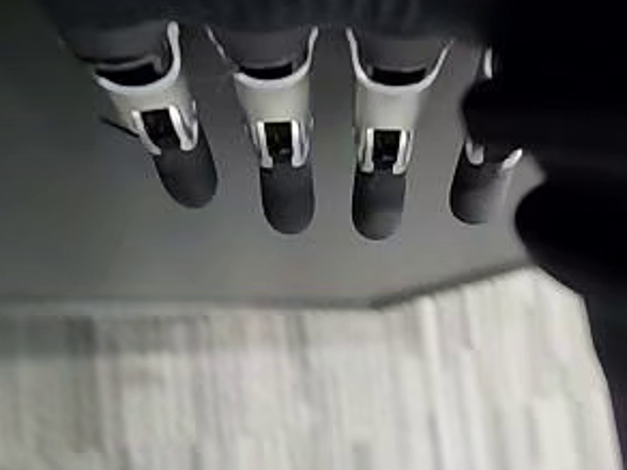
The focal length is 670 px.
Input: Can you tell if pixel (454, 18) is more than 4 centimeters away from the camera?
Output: yes
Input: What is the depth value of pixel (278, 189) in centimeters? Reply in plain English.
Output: The distance between the lens and pixel (278, 189) is 16.6 centimeters.
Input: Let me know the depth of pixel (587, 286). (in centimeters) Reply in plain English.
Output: The camera sees pixel (587, 286) at a depth of 8.3 centimeters.
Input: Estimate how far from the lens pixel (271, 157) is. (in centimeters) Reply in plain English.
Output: Relative to the camera, pixel (271, 157) sits at a depth of 15.9 centimeters.
